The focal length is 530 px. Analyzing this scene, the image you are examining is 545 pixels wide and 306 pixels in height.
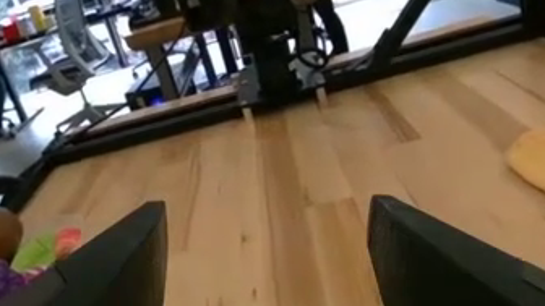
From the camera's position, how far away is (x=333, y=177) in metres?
0.529

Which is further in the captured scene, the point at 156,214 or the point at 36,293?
the point at 156,214

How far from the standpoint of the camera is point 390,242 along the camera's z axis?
0.319 ft

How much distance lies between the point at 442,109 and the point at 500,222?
0.231 m

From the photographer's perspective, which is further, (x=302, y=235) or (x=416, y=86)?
(x=416, y=86)

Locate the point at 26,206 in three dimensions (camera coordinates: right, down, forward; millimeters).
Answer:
(-323, 70, 661)

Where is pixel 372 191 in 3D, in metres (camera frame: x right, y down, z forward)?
(0.087, 0.034, 0.486)

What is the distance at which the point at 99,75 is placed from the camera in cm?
351.7

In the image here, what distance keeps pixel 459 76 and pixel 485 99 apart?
9.0 cm

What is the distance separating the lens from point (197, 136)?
2.409 feet

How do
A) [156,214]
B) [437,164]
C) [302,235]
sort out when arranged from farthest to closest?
[437,164] > [302,235] > [156,214]

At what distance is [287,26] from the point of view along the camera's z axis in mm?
713

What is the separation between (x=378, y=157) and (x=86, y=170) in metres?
0.411

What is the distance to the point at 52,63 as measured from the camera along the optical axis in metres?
3.356

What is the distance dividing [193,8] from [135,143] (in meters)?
0.286

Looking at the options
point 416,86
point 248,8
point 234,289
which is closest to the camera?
point 234,289

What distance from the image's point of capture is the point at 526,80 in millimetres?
622

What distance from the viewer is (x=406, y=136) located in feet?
1.865

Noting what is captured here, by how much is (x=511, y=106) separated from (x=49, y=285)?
58.1 centimetres

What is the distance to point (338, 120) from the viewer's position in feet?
2.158

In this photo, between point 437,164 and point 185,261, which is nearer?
point 185,261

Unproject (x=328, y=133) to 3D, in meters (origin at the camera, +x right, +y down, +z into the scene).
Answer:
(0.063, -0.024, 0.628)

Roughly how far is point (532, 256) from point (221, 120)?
487 mm
